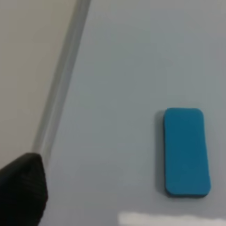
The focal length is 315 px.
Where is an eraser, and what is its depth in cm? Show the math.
Position in the image: (186, 153)
Edge pixels: (185, 108), (187, 197)
Span in pixels = √((187 − 185)² + (197 − 108)²) = 89 px
Actual span ≈ 10.2 cm
Depth = focal length × actual span / span in pixels = 315 × 10.2 / 89 = 36.1 cm
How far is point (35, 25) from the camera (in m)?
0.466
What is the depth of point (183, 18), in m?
0.500
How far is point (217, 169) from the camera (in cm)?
36.1
